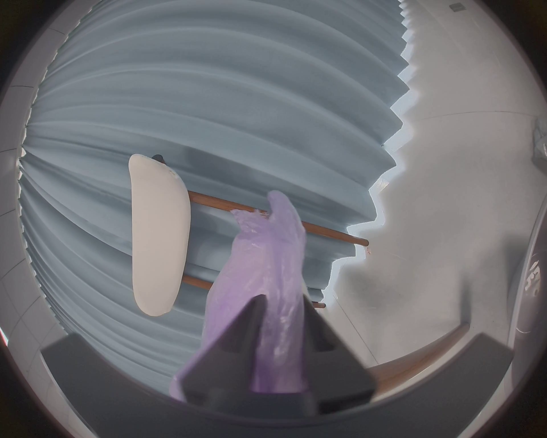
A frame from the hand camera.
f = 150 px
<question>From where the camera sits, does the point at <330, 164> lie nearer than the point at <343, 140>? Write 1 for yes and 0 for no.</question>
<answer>0</answer>
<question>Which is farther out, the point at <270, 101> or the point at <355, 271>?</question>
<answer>The point at <355, 271></answer>
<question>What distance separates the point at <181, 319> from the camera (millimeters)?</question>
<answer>Approx. 510 mm</answer>
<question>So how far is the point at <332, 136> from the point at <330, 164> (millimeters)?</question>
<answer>Approx. 103 mm</answer>
